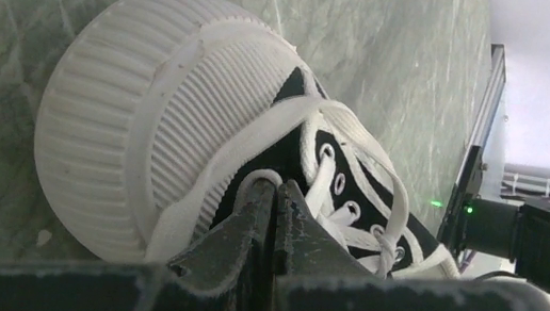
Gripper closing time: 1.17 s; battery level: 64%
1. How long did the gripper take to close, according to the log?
The gripper took 1.17 s to close.
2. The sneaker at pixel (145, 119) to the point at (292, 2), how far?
approx. 13.0 cm
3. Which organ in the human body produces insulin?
The pancreas
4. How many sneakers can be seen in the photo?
Just one
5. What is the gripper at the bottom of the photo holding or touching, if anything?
The gripper is touching the tongue area of a sneaker.
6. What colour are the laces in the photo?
White
